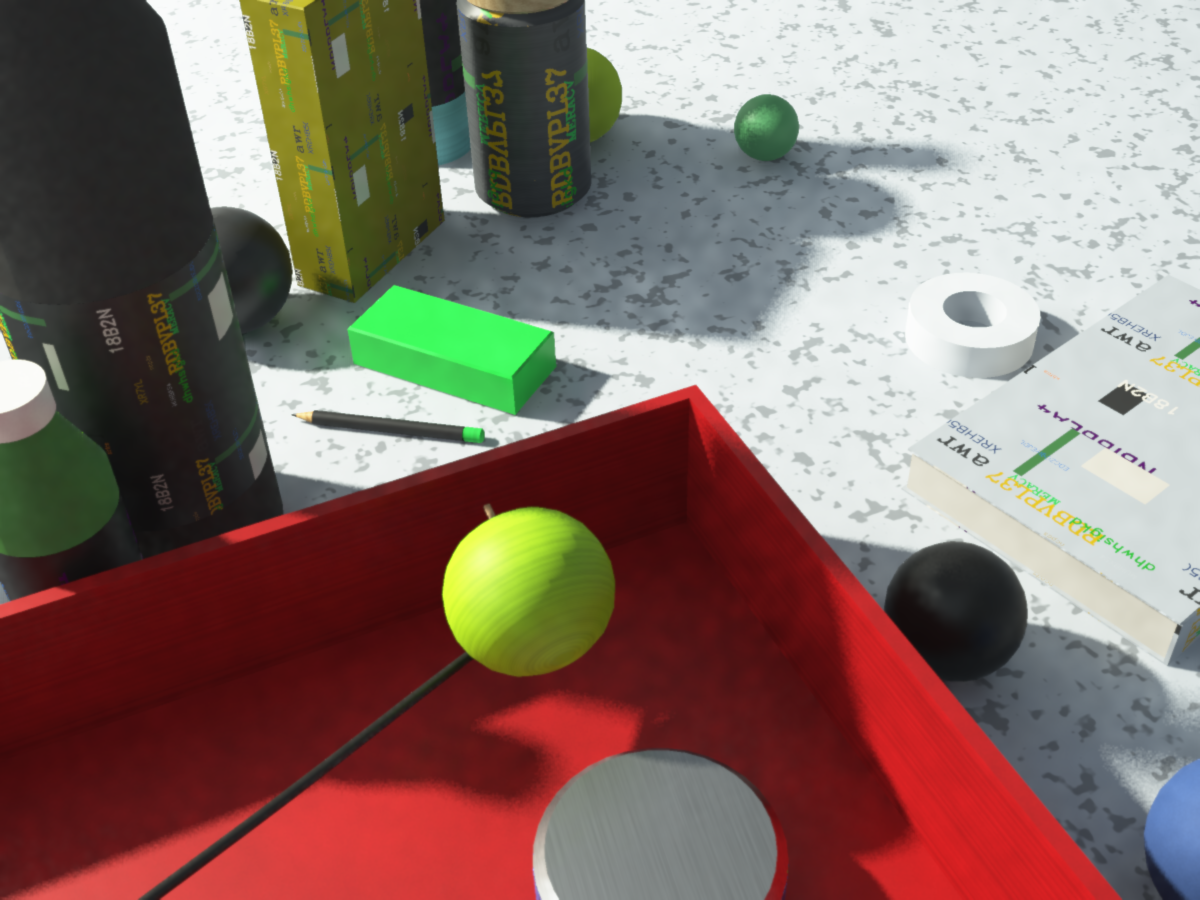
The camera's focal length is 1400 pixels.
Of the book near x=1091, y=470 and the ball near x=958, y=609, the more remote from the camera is the book.
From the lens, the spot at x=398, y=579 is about 573 millimeters away.
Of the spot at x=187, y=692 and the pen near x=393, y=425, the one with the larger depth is the pen near x=393, y=425.
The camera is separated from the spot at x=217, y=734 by 547 millimeters.
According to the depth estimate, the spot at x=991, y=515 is 608 millimeters from the camera.
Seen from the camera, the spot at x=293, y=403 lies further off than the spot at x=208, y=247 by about 169 millimeters.
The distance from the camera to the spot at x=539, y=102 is 772 millimeters.
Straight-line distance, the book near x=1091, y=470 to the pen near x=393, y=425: 322 millimeters.
